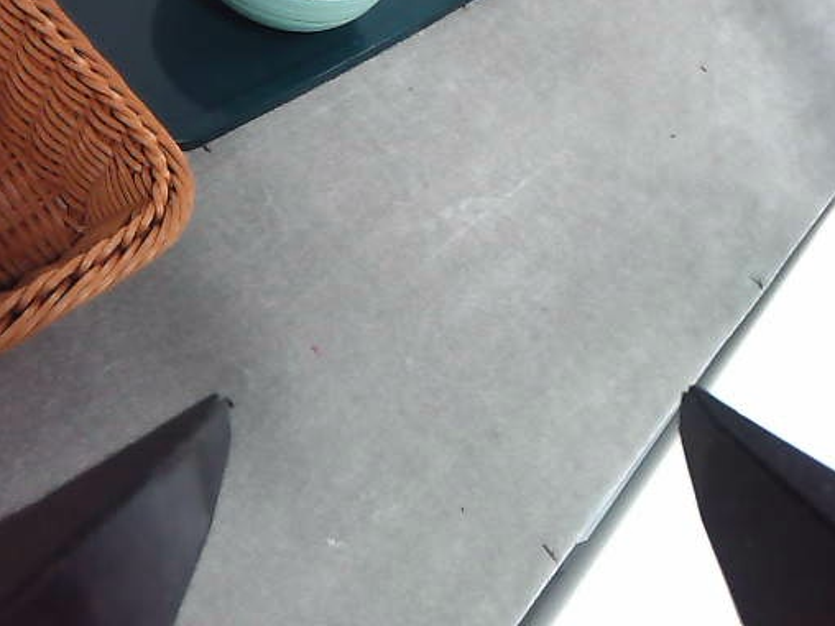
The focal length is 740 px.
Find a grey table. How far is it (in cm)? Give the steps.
Position in the image: (462, 250)
Endpoints: (301, 99), (665, 414)
Span in the image = √((665 - 301)² + (414 - 99)²) = 481 px
True span ≈ 25.5 cm
Depth = focal length · true span / span in the image = 740 · 25.5 / 481 = 39.2 cm
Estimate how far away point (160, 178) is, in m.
0.281
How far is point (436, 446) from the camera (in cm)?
34.3
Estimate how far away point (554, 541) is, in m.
0.346
